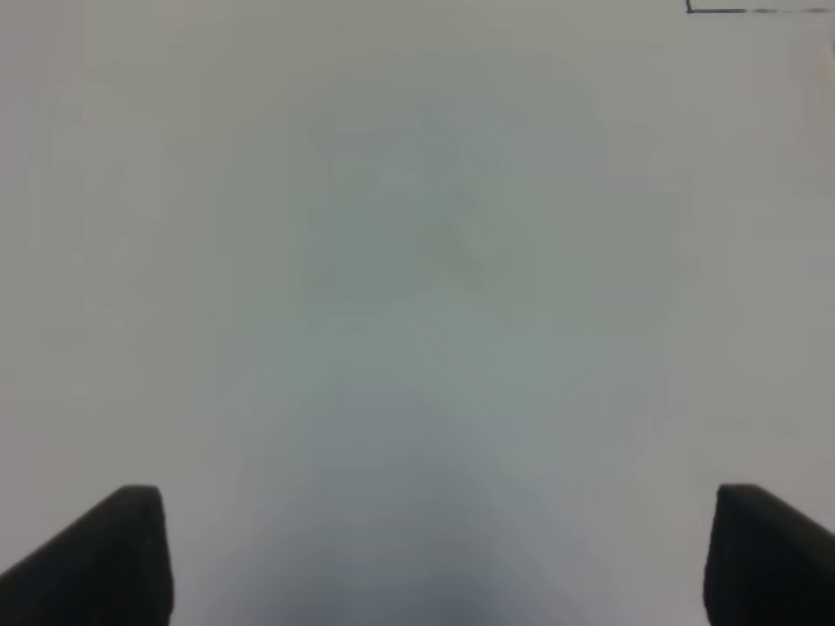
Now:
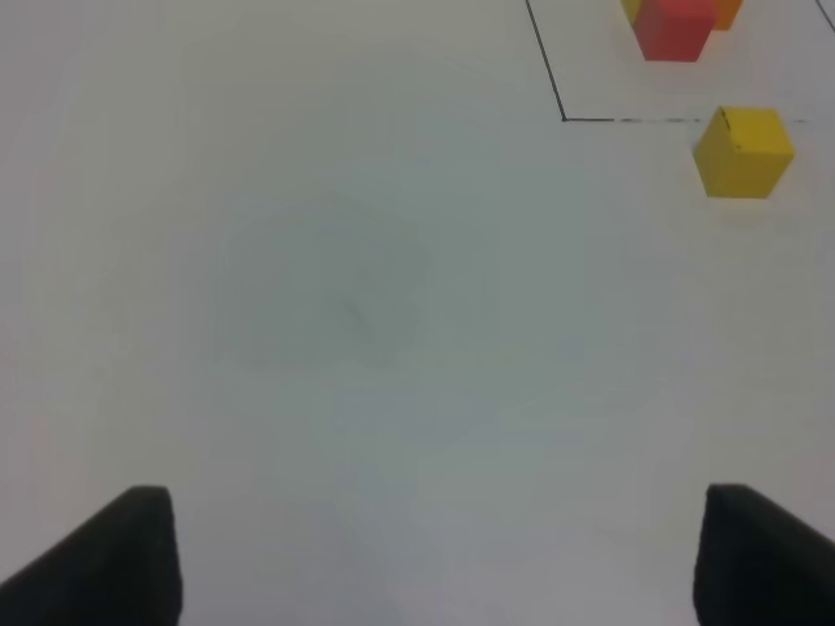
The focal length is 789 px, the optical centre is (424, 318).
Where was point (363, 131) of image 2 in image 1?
[459, 29]
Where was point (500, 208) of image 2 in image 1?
[608, 118]
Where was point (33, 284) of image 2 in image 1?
[129, 209]
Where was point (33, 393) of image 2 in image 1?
[136, 323]
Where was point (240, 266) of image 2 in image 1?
[332, 189]
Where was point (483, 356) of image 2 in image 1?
[585, 288]
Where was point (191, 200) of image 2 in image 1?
[280, 114]
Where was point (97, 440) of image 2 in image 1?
[200, 372]
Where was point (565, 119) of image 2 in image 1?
[690, 11]
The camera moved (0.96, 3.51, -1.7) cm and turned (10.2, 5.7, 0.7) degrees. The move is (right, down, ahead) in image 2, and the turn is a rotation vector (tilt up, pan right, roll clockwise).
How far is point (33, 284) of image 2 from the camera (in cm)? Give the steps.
Match in image 1: (129, 209)
Lens distortion: small
Without the rotation = (129, 209) rotated by (-10.2, -5.7, -0.7) degrees = (38, 353)
Disparity in y = 353 − 284 = 69 px
Pixels from centre = 353 − 318 = 35 px
Depth = (focal length × move down − pixels from centre × move ahead) ÷ disparity = (789 × 3.51 − 35 × (-1.7)) ÷ 69 = (2769.39 − (-59.5)) ÷ 69 = 2828.89 ÷ 69 = 41.0 cm
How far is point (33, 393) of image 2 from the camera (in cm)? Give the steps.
Match in image 1: (136, 323)
Lens distortion: small
Without the rotation = (136, 323) rotated by (-10.2, -5.7, -0.7) degrees = (38, 473)
Disparity in y = 473 − 393 = 80 px
Pixels from centre = 473 − 318 = 155 px
Depth = (focal length × move down − pixels from centre × move ahead) ÷ disparity = (789 × 3.51 − 155 × (-1.7)) ÷ 80 = (2769.39 − (-263.5)) ÷ 80 = 3032.89 ÷ 80 = 37.9 cm
